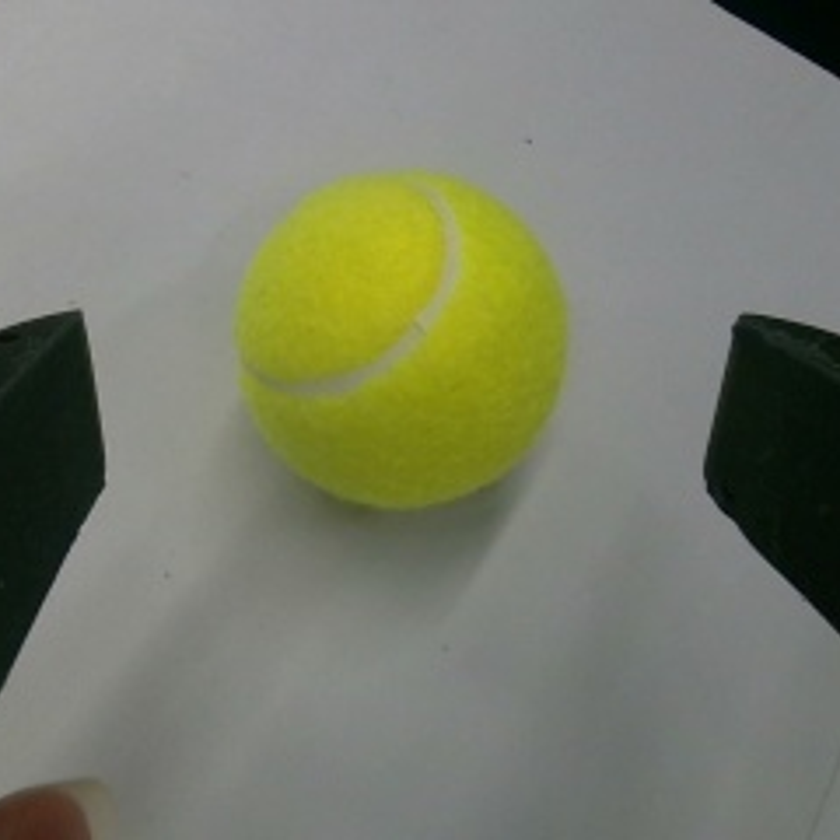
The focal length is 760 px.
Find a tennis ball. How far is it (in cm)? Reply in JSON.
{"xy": [400, 320], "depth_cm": 12.4}
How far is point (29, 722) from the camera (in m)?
0.145
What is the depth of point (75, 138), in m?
0.209
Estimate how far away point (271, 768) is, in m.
0.148
